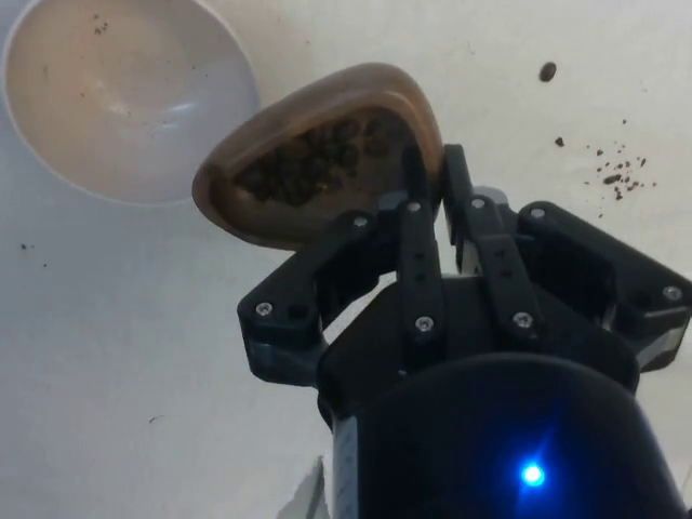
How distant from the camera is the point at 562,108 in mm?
414

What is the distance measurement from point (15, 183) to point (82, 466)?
0.281m

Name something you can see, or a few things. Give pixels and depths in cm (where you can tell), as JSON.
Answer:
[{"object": "brown cup", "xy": [315, 152]}, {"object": "white bowl", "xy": [124, 97], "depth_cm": 36.6}, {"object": "single bean", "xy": [547, 71], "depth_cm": 39.8}]

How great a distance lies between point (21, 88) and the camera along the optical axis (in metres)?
0.330

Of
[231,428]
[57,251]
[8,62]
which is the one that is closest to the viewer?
[8,62]

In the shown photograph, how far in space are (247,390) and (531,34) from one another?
0.339 meters

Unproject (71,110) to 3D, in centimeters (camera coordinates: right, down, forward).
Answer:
(-14.8, -8.6, 35.6)

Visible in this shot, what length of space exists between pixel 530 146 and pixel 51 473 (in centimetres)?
47.3

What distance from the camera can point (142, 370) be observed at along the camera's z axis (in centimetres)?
50.9

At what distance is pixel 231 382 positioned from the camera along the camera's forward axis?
20.87 inches

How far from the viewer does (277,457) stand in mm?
599

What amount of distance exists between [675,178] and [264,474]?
0.423 meters

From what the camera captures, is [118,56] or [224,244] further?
[224,244]

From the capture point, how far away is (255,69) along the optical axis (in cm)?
37.4

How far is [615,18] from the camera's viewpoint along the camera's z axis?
15.06 inches

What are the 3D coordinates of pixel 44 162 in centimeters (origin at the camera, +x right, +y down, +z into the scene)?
(-15.3, -5.5, 33.5)

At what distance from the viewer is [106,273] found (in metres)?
0.448
